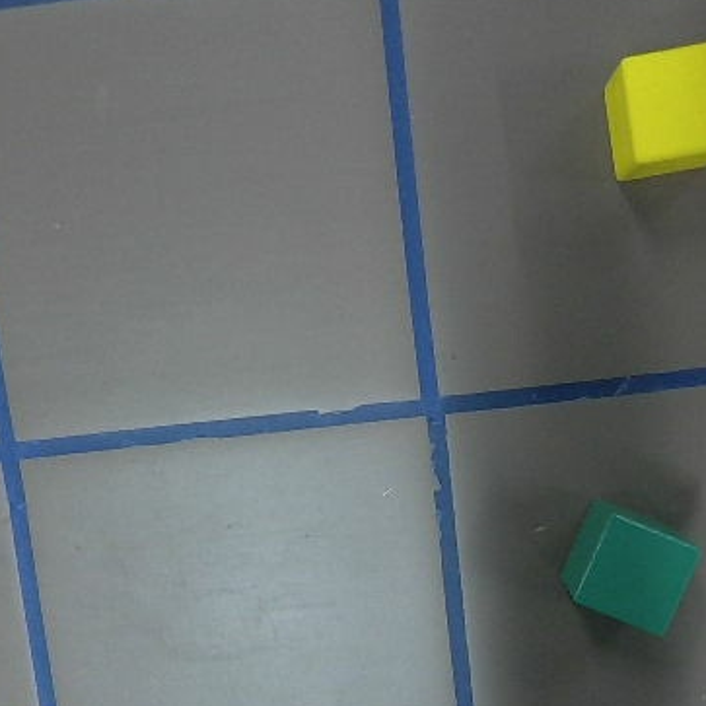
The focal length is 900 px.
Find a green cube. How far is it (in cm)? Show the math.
Pixel: (627, 568)
Opposite edges: (573, 545), (682, 591)
Span in the image = √((682 - 573)² + (591 - 545)²) = 118 px
True span ≈ 6.0 cm
Depth = focal length × true span / span in the image = 900 × 6.0 / 118 = 45.8 cm
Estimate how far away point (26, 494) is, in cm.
51.0
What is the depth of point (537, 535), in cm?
50.1
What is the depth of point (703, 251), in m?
0.479
